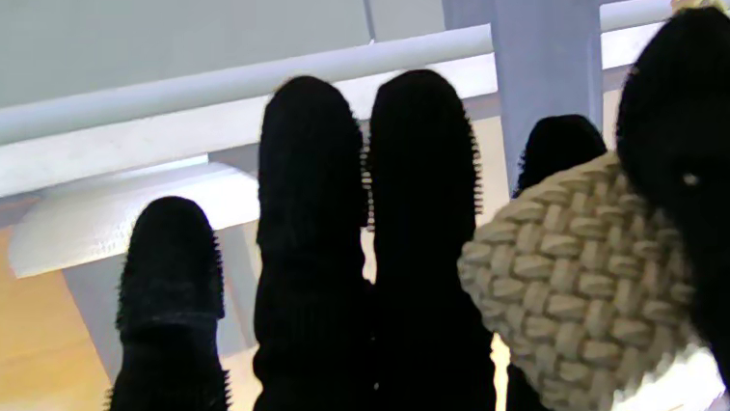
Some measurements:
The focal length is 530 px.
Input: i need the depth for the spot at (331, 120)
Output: The camera is separated from the spot at (331, 120) by 9.3 cm.
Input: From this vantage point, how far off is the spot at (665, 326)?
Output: In camera coordinates, the spot at (665, 326) has a depth of 6.7 cm.
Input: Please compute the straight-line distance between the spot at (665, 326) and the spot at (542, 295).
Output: The spot at (665, 326) and the spot at (542, 295) are 1.6 cm apart.
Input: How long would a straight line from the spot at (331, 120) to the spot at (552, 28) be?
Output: The actual distance between the spot at (331, 120) and the spot at (552, 28) is close to 32.2 cm.
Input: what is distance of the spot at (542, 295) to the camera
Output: The range from the camera to the spot at (542, 295) is 7.3 cm.
